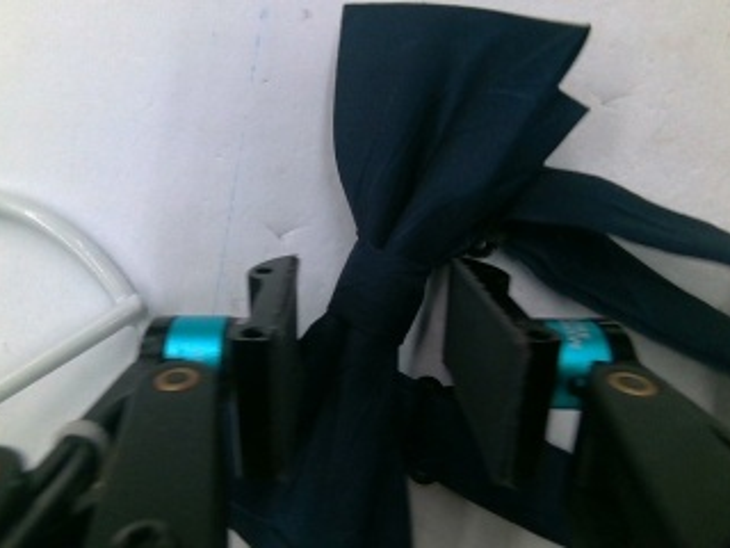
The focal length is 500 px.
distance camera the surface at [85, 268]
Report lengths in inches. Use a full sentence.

From the look of it, the surface at [85, 268] is 4.8 in from the camera.

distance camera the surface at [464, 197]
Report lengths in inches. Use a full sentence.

From the viewpoint of this photo, the surface at [464, 197] is 3.4 in away.

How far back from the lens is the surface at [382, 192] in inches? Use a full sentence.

The estimated depth of the surface at [382, 192] from the camera is 3.6 in.

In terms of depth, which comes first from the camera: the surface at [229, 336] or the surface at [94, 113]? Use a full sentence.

From the camera's viewpoint, the closer of the surface at [229, 336] and the surface at [94, 113] is the surface at [229, 336].

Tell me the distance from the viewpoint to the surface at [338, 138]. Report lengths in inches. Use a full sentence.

Looking through the camera, the surface at [338, 138] is about 4.2 in away.

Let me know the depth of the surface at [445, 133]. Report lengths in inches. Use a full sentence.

The estimated depth of the surface at [445, 133] from the camera is 3.5 in.

